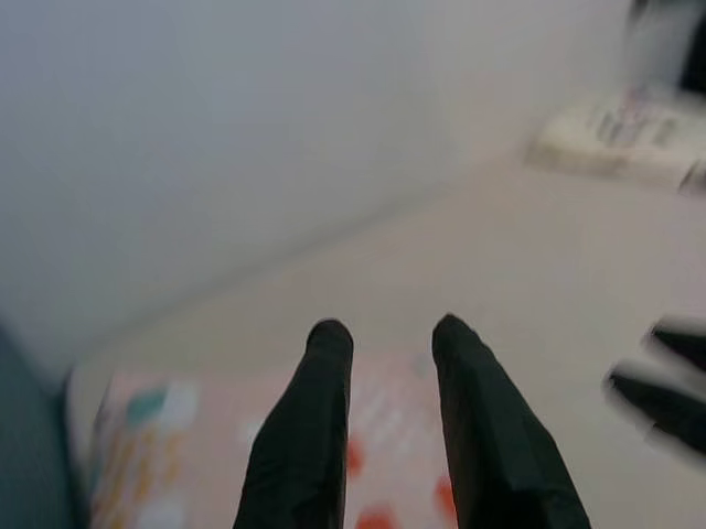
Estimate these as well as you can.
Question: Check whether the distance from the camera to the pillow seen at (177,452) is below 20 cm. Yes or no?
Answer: no

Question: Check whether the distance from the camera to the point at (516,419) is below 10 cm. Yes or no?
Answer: yes

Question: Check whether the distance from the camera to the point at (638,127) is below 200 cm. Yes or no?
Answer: yes

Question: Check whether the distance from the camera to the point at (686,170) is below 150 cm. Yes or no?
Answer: yes

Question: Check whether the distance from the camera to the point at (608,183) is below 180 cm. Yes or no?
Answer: yes

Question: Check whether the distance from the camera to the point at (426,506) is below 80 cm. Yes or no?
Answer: yes

